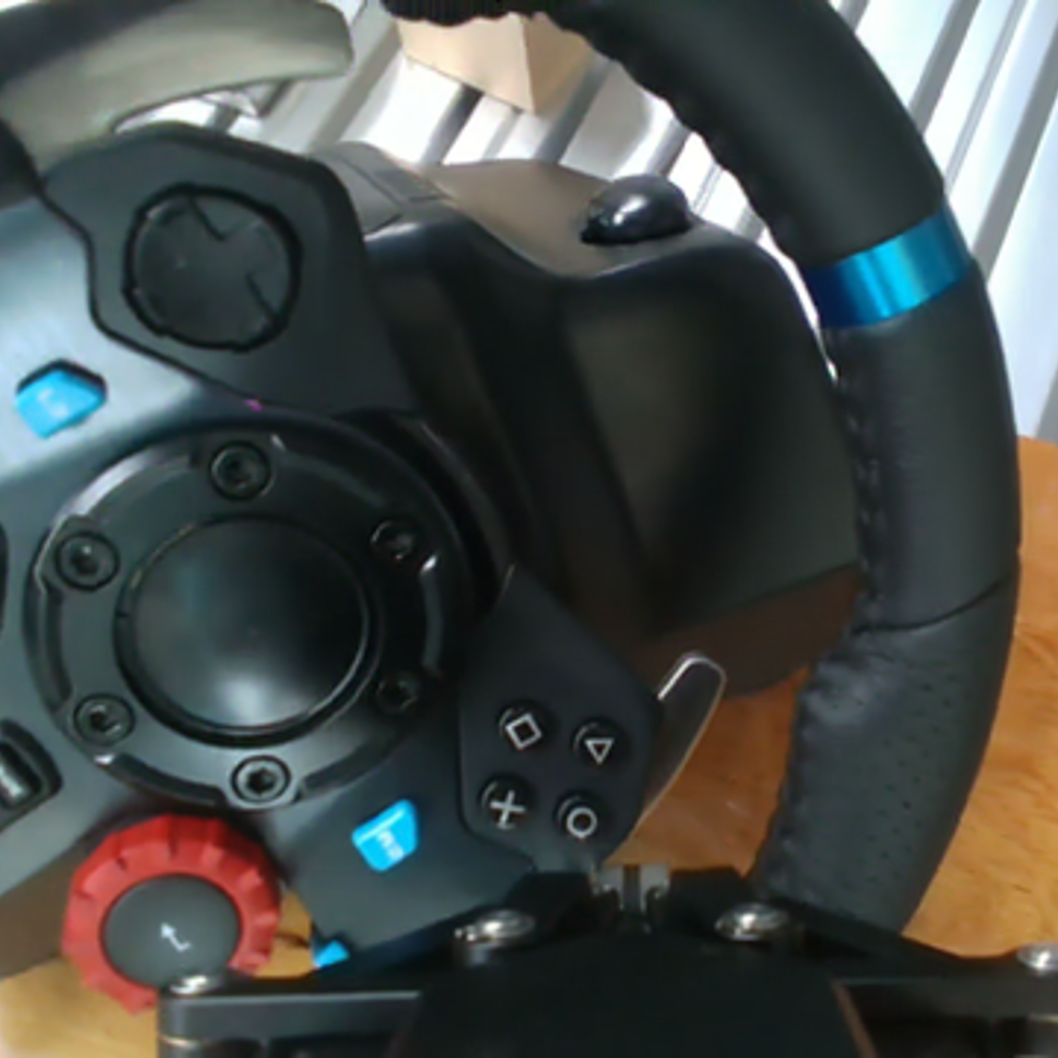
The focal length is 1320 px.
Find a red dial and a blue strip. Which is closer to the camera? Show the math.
Red dial: at (171, 921), depth ~ 21.7 cm
Blue strip: at (868, 289), depth ~ 19.7 cm
Compare the depths: 19.7 < 21.7
Closer to the camera: blue strip
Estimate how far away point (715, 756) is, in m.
0.383
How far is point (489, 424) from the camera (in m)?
0.280
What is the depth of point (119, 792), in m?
0.222
